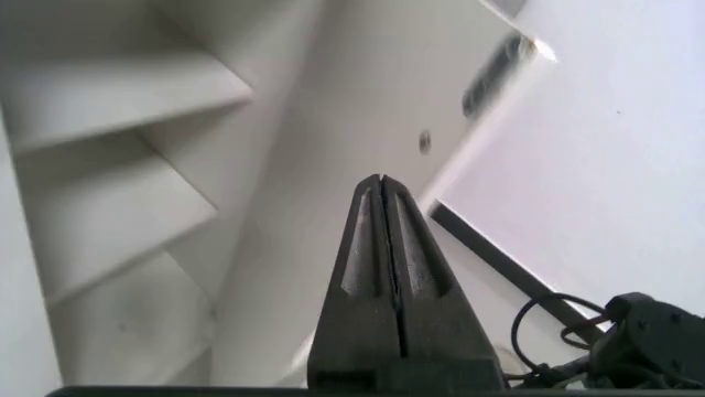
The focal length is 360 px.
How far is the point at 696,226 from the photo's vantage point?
655 millimetres

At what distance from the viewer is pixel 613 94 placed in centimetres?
62.5
